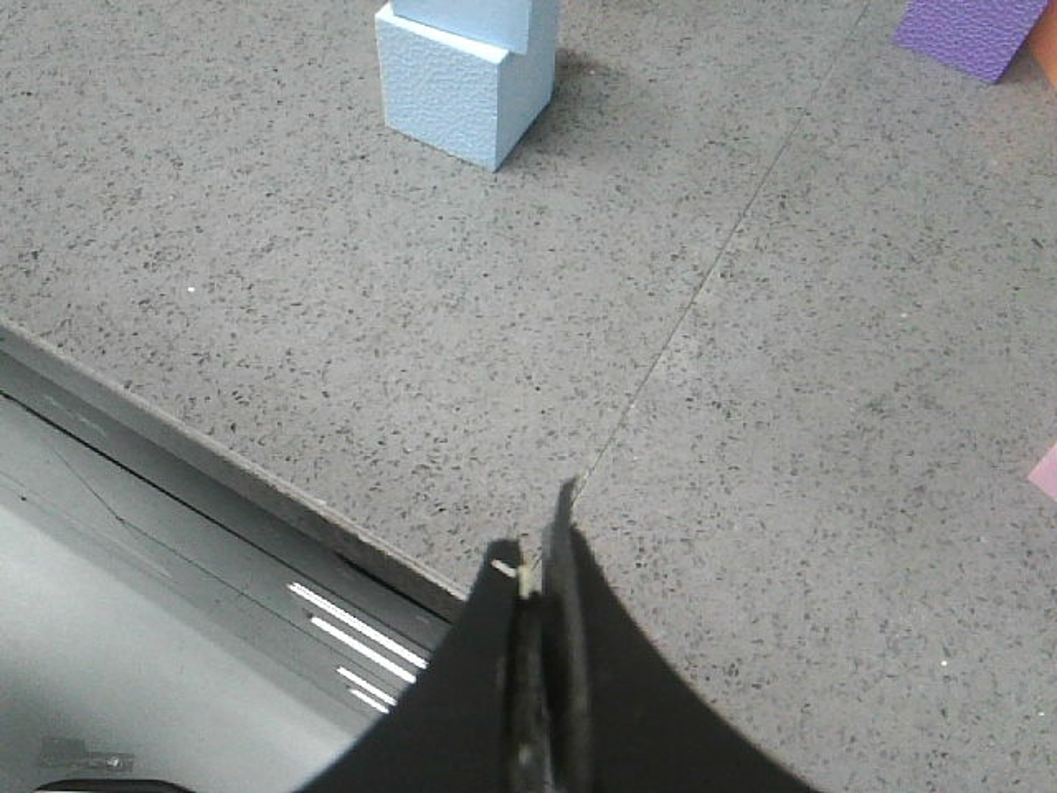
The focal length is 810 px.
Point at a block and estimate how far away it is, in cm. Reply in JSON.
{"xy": [464, 94], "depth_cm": 35.1}
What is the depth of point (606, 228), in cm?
36.6
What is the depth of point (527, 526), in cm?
28.9
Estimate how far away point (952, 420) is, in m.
0.325
